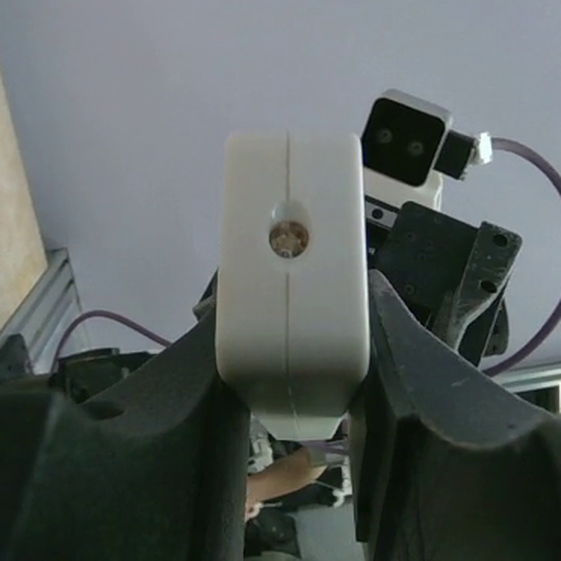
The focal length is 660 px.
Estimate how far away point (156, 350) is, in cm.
93.0
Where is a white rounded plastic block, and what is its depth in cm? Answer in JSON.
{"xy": [292, 325], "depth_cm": 8.5}
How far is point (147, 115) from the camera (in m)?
0.831
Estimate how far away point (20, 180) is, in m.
0.763
